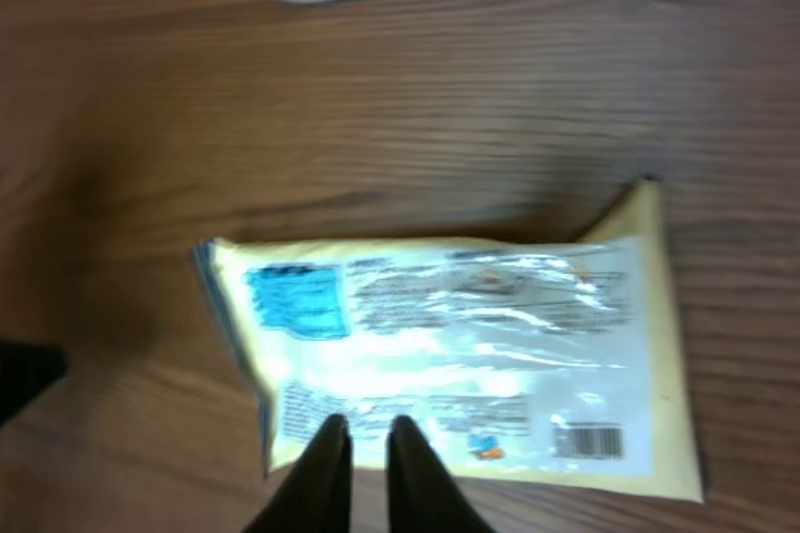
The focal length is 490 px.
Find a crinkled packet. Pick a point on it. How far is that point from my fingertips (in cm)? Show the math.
Where the fingertips would meet: at (365, 441), depth ≈ 9.5 cm
Crinkled packet: at (501, 340), depth ≈ 19.2 cm
Forward = object depth - fingertip depth = 19.2 - 9.5 = 9.7 cm
Right of the fingertips ≈ 5.4 cm
Down from the fingertips ≈ -0.5 cm
Total distance = sqrt(forward^2 + right^2 + down^2) = sqrt(9.7^2 + 5.4^2 + (-0.5)^2) = 11.1 cm
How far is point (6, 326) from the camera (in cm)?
35.7
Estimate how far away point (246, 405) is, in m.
0.291
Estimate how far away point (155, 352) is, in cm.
30.9
